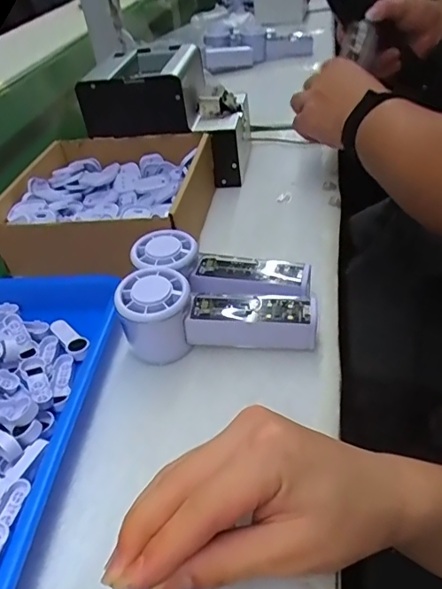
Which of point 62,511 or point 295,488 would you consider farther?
point 62,511

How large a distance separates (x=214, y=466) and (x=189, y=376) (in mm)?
157

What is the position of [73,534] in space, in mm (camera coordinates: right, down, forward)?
(-90, 146, 306)

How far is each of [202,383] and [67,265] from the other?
21.4 centimetres

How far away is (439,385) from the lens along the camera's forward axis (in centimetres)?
53.7

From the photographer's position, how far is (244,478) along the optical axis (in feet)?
0.735

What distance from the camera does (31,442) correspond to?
337 mm

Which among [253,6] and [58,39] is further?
[253,6]

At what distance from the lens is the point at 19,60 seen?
1.306 m

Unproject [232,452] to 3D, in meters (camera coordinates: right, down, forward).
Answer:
(0.005, 0.072, 0.228)

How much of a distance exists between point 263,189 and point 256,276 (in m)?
0.221

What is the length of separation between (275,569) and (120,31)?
70.4cm

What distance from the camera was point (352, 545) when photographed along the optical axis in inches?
9.26

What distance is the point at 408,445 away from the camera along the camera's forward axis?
609mm

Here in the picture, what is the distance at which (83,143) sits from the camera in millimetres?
614

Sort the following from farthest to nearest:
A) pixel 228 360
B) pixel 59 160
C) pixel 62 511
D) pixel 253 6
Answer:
pixel 253 6 → pixel 59 160 → pixel 228 360 → pixel 62 511

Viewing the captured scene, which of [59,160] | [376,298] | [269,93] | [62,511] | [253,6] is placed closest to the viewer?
[62,511]

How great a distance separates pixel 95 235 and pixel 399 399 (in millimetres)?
385

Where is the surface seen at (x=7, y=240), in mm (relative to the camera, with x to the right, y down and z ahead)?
(-211, -53, 492)

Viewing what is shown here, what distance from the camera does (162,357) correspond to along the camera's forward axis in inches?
15.79

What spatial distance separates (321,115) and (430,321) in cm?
25.4

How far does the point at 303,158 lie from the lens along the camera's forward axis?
660 millimetres

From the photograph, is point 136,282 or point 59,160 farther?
point 59,160
